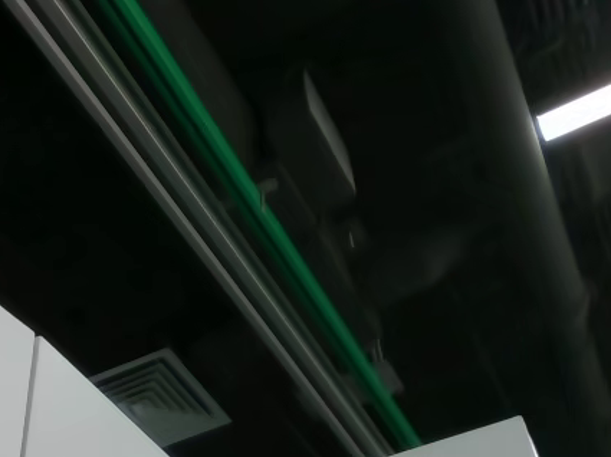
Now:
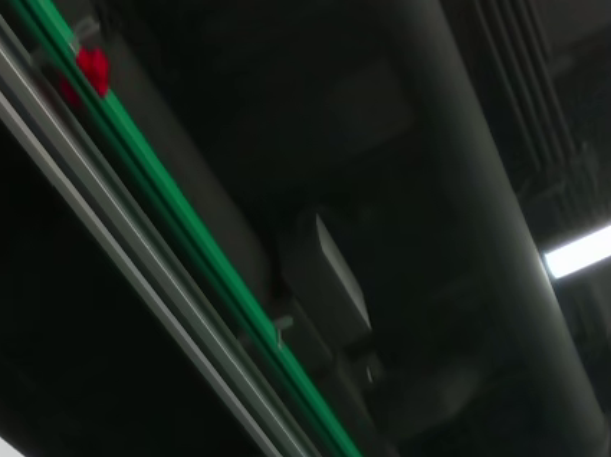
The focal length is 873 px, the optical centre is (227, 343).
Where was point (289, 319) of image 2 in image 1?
[274, 183]
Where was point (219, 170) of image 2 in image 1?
[203, 19]
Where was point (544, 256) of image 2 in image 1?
[536, 118]
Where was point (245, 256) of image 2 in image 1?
[229, 114]
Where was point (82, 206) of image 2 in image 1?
[59, 55]
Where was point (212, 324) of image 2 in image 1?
[194, 185]
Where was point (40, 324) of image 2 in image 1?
[18, 182]
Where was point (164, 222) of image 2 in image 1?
[145, 74]
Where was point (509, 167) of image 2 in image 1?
[507, 22]
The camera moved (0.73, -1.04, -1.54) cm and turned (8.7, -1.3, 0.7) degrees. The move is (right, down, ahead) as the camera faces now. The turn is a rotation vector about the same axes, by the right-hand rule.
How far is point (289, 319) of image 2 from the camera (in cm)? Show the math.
Same point in image 1: (274, 183)
Lens distortion: small
Corrected for the turn = (274, 183) rotated by (-8.7, 1.3, -0.7) degrees = (292, 317)
Shift in x = 292 - 289 = 3 px, too small to triangulate
Estimated depth ≈ 267.9 cm
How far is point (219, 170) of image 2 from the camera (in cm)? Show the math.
Same point in image 1: (203, 19)
Lens distortion: small
Corrected for the turn = (203, 19) rotated by (-8.7, 1.3, -0.7) degrees = (220, 163)
Shift in y = 163 - 170 = -7 px, too small to triangulate
Estimated depth ≈ 255.6 cm
